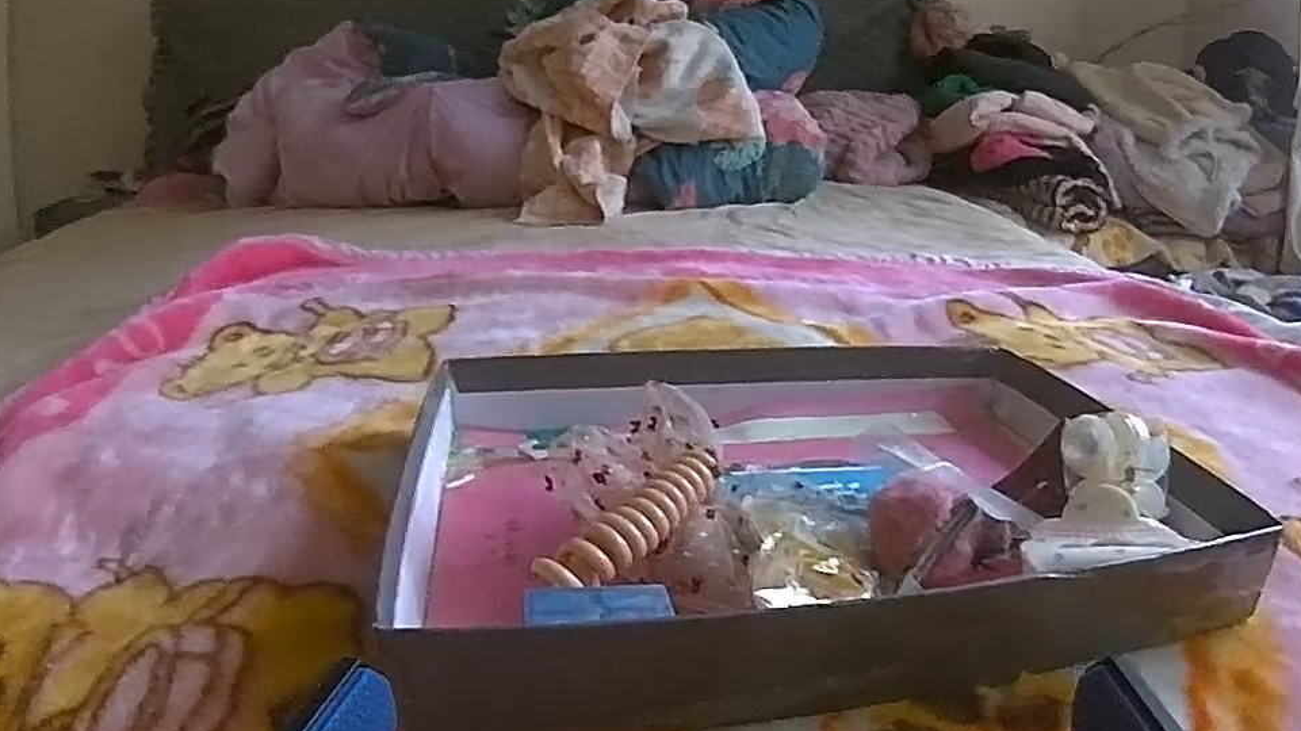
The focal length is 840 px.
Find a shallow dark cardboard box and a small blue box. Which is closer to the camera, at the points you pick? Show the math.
Shallow dark cardboard box: at (553, 681), depth ≈ 20.0 cm
Small blue box: at (544, 596), depth ≈ 22.7 cm
Comparison: 20.0 < 22.7
Closer to the camera: shallow dark cardboard box
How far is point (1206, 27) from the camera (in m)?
1.965
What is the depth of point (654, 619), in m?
0.200
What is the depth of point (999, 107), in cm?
162.4
